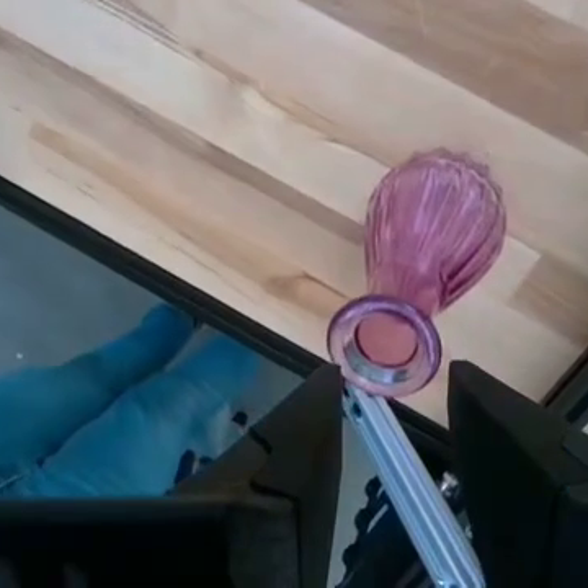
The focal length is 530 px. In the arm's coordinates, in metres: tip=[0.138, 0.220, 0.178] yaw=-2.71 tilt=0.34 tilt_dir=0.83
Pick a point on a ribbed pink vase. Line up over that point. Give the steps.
Ribbed pink vase: pixel (435, 227)
Where the gripper would land: (478, 182)
Offset right in the picture ≈ -0.013 m
Offset up in the picture ≈ -0.013 m
Picture right, in the arm's axes = (cos(yaw), sin(yaw)) = (cos(-2.71), sin(-2.71)) = (-0.908, -0.418)
Picture up, in the arm's axes = (-sin(yaw), cos(yaw)) = (0.418, -0.908)
Move = offset right · picture right + offset up · picture up = -0.013 · (-0.908, -0.418) + (-0.013) · (0.418, -0.908) = (0.006, 0.017) m
Target = tip + move = (0.138, 0.220) + (0.006, 0.017) = (0.144, 0.237) m
Distance to move = √(0.006² + 0.017²) = 0.018 m
Lined up before moving (within 0.02 m)? 0.018 < 0.02, so yes
